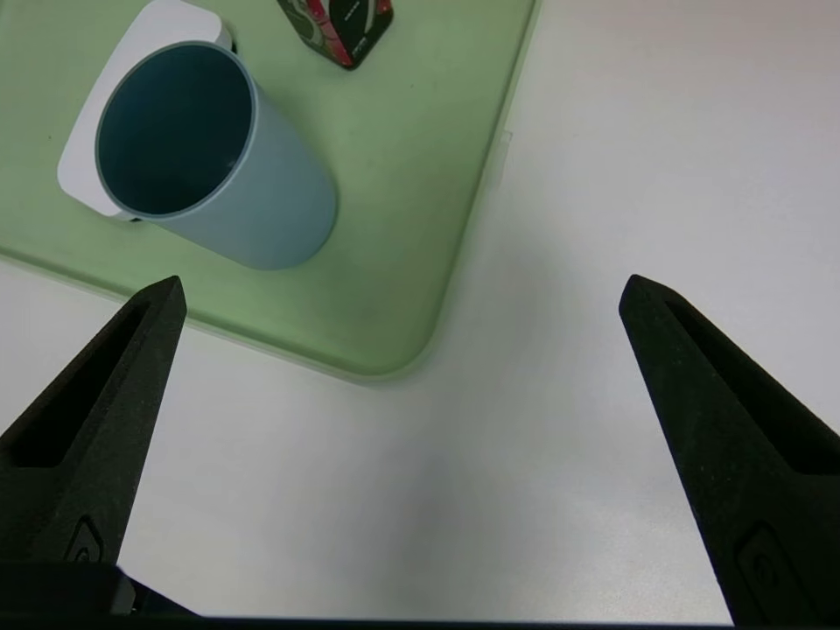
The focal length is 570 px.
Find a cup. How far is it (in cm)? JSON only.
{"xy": [166, 147], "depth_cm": 25.5}
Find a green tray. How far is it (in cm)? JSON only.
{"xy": [395, 119], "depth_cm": 30.1}
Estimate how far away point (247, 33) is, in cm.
33.9
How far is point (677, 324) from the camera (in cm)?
9.4
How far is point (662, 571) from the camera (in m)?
0.234
